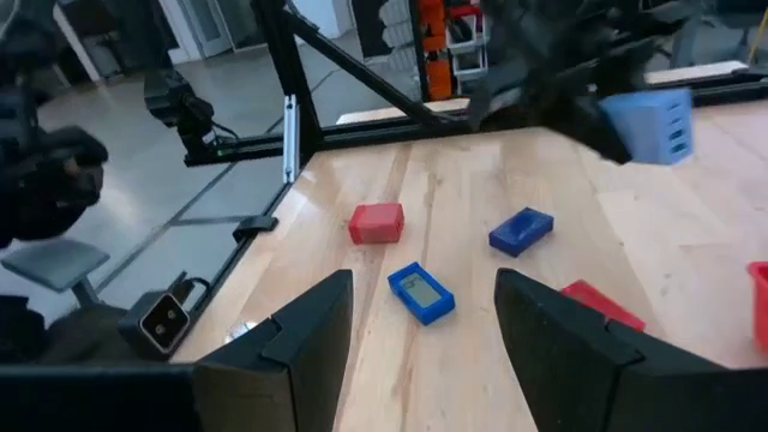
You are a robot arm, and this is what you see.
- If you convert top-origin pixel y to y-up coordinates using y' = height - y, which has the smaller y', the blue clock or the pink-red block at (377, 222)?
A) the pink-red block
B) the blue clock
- B
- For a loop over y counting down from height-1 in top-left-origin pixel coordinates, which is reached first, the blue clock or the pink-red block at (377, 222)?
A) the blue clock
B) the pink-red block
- A
